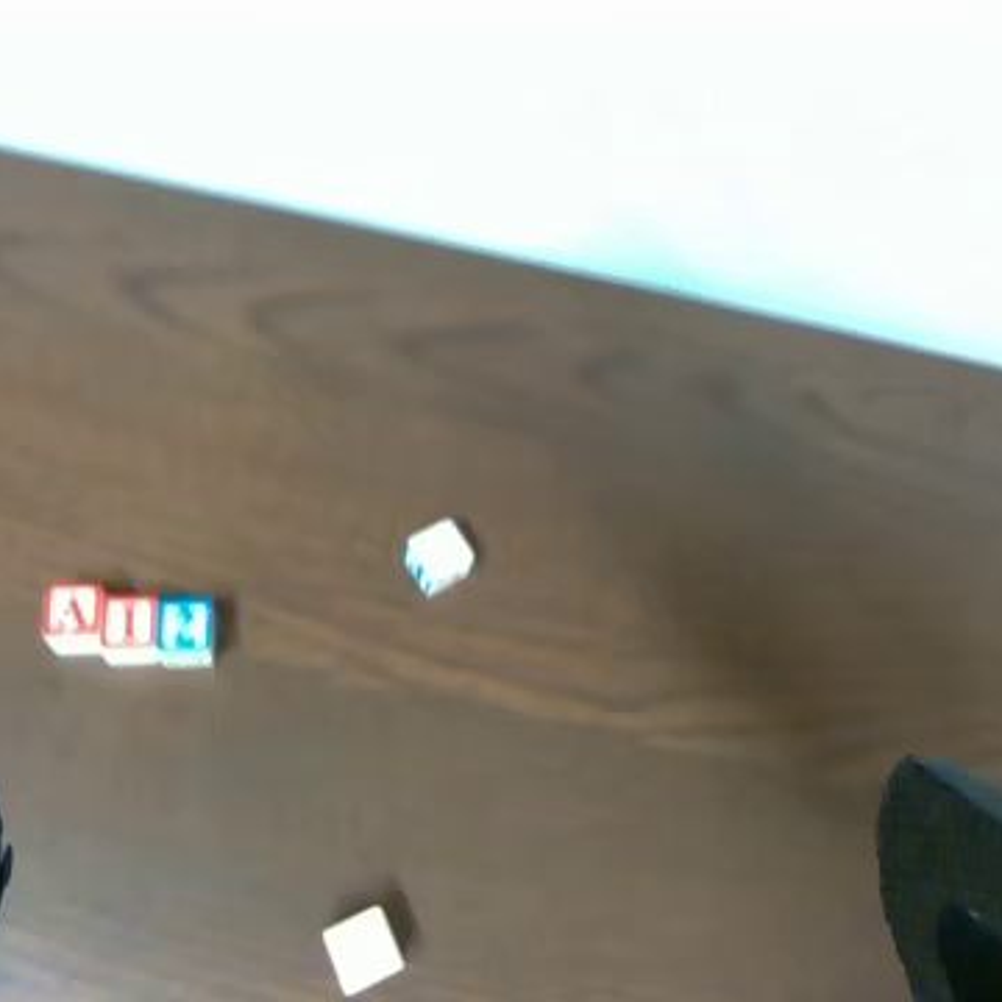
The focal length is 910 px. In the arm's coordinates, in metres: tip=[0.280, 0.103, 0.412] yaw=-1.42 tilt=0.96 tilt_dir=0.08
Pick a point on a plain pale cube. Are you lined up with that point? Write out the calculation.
Plain pale cube: at (363, 942)
Spot straight below the gripper: (349, 982)
Error right in the picture ≈ 0.006 m
Error up in the picture ≈ 0.016 m
Picture right, in the arm's axes = (cos(yaw), sin(yaw)) = (cos(-1.42), sin(-1.42)) = (0.150, -0.989)
Picture up, in the arm's axes = (-sin(yaw), cos(yaw)) = (0.989, 0.150)
Move = error right * picture right + error up * picture up = 0.006 * (0.150, -0.989) + 0.016 * (0.989, 0.150) = (0.017, -0.004) m
Target = tip + move = (0.280, 0.103) + (0.017, -0.004) = (0.297, 0.099) m
Length of the move = sqrt(0.017^2 + (-0.004)^2) = 0.017 m
Lined up (within 0.02 m)? 0.017 < 0.02, so yes
